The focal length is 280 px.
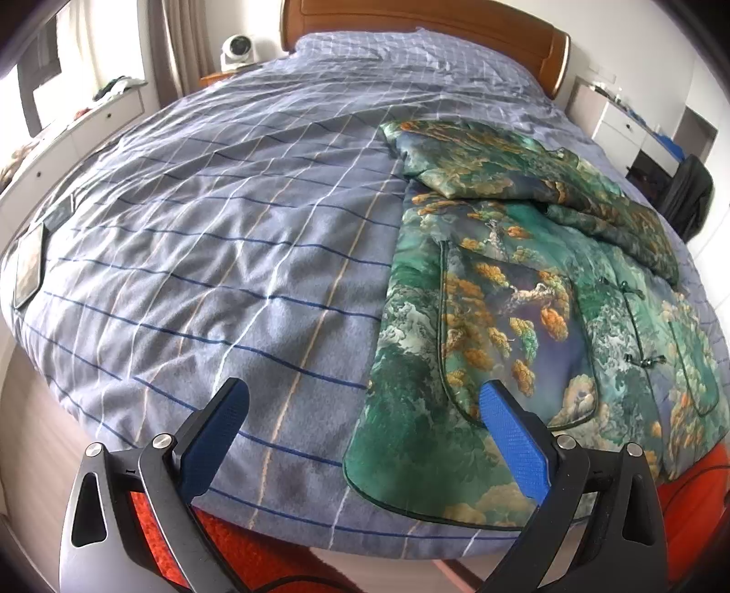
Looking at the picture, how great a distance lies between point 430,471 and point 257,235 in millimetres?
222

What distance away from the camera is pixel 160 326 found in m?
0.174

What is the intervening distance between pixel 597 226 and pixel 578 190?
5.5cm

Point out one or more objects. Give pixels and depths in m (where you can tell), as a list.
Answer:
- tablet [28, 269]
- orange rug [219, 538]
- large green jacket [501, 319]: 0.178 m
- blue checked duvet [206, 251]: 0.220 m

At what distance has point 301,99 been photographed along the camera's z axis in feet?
1.442

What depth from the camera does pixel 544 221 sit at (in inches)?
10.09

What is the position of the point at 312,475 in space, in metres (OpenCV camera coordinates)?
(-0.028, 0.098, 0.134)

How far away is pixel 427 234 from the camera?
217 millimetres

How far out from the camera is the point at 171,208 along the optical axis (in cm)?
25.0

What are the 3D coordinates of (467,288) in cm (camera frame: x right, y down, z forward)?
(7.4, -0.9, 18.8)

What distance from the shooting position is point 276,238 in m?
0.230

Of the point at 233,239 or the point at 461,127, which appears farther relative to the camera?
the point at 461,127

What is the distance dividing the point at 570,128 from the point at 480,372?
4.071 feet

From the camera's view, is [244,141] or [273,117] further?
[273,117]

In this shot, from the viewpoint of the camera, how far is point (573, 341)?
6.70 inches

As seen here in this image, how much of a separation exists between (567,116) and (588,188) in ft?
5.989

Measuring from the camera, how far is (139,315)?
0.176 metres

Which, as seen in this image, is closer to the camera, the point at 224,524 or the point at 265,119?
the point at 224,524
